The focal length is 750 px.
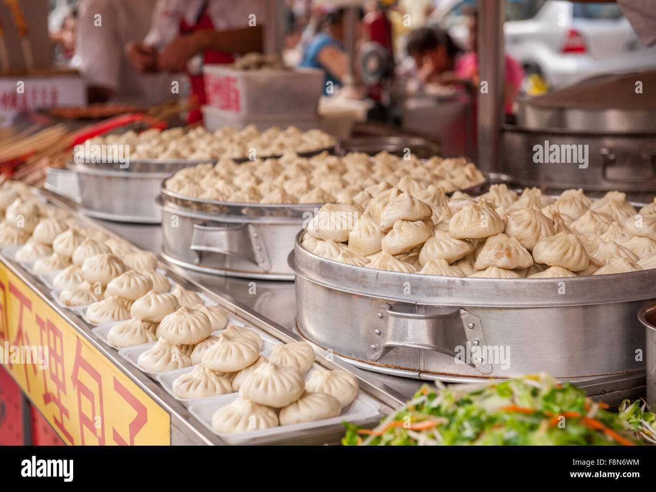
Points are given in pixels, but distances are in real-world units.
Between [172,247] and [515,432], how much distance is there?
188 centimetres

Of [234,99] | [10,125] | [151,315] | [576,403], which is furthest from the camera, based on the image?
[10,125]

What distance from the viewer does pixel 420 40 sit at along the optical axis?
832cm

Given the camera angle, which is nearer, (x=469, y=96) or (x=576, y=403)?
(x=576, y=403)

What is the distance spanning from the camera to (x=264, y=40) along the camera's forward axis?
555 cm

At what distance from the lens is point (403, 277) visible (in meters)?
1.58

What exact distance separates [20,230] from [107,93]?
196 inches

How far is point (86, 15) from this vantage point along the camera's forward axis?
25.7 ft

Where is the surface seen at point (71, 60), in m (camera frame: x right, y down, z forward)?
(-4.16, -3.02, 12.18)

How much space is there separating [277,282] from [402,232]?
844 millimetres

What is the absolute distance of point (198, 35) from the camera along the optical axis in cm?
537

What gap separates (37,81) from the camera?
663 cm

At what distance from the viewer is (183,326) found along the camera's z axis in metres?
1.75

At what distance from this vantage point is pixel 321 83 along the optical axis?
14.1 feet

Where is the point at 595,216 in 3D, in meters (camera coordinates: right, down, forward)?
(0.72, -0.08, 2.01)

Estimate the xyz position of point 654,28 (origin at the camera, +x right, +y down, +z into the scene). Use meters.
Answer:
(1.22, -0.81, 2.79)

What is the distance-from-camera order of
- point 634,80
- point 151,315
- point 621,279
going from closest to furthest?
1. point 621,279
2. point 151,315
3. point 634,80

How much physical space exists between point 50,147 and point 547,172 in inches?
118

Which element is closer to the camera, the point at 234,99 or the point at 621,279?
the point at 621,279

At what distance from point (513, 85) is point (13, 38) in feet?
15.7

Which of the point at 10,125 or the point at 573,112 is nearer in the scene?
the point at 573,112

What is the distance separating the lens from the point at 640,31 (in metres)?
2.80
